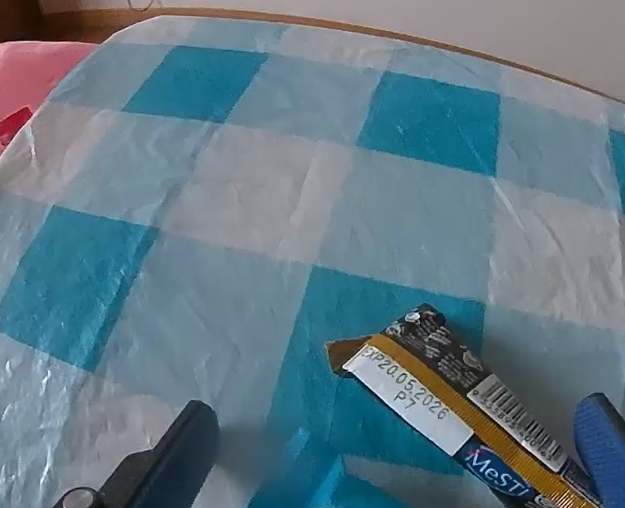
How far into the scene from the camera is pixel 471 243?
0.149 m

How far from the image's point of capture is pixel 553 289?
138mm

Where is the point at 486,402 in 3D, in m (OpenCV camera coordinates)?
(0.042, 0.036, 0.101)

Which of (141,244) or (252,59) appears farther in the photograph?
(252,59)

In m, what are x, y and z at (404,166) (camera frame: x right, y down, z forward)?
(0.034, -0.034, 0.169)

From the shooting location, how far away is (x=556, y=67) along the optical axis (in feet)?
3.543

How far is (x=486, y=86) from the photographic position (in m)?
0.197

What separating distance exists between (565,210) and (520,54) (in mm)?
1192

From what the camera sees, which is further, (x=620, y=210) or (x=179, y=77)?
(x=179, y=77)

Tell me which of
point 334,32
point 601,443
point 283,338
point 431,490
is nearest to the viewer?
point 601,443

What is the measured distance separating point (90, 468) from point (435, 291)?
12.2cm

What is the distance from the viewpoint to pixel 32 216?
6.49 inches

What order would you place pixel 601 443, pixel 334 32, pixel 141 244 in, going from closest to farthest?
pixel 601 443 < pixel 141 244 < pixel 334 32

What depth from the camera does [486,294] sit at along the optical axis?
13.8cm

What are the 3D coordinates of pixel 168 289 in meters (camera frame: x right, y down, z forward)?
(-0.048, 0.011, 0.145)

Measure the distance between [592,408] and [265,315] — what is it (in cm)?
9.7

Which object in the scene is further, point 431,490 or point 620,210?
point 620,210

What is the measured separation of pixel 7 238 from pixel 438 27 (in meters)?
1.253

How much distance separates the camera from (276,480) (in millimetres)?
100

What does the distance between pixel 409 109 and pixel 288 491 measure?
157 millimetres

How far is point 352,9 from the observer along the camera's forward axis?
118.0 centimetres

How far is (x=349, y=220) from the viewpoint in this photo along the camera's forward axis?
0.156 m
